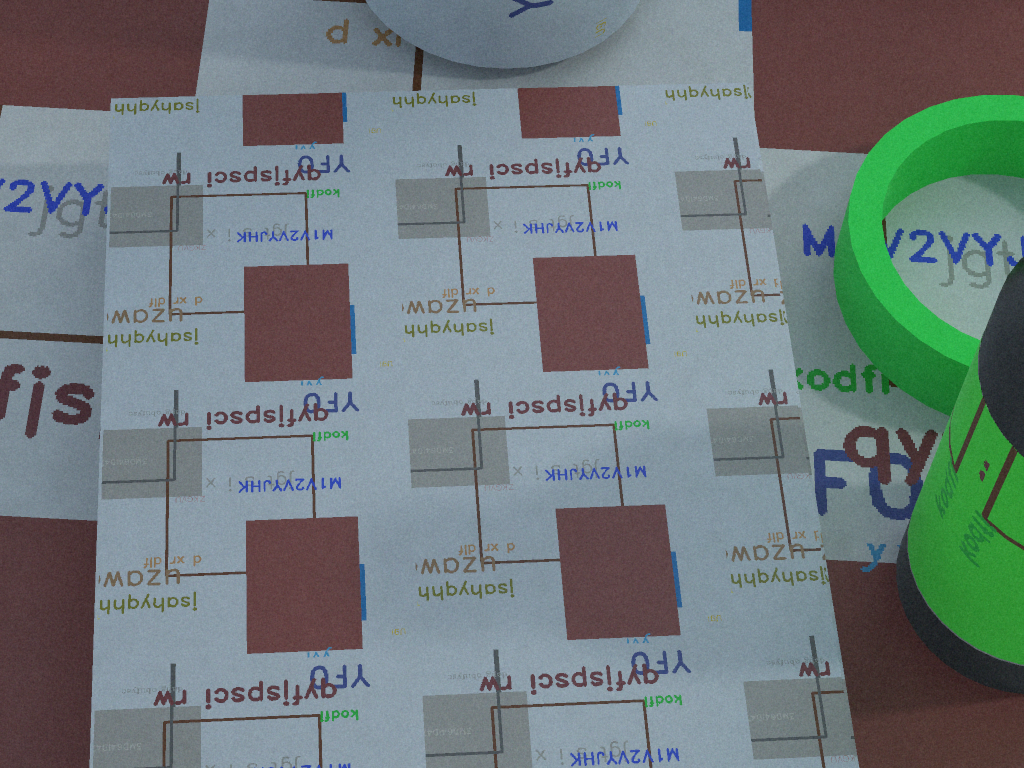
distance camera to the surface at (1014, 599) - 0.519 metres
closer one (the surface at (504, 658), the surface at (981, 296)) - the surface at (504, 658)
true distance the surface at (504, 658) to the surface at (965, 112) - 0.212 metres
the surface at (471, 517) → the surface at (504, 184) length - 0.099 metres
range the surface at (981, 296) to the surface at (690, 497) - 0.125 metres
depth to the surface at (965, 112) - 0.620 metres
